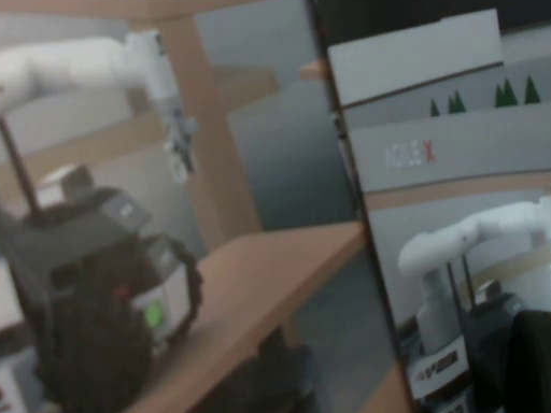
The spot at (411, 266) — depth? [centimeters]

9.4 cm

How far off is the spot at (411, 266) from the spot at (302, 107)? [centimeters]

2.8 cm

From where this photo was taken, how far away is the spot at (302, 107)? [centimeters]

8.8 cm

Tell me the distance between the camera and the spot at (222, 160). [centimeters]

8.0 cm

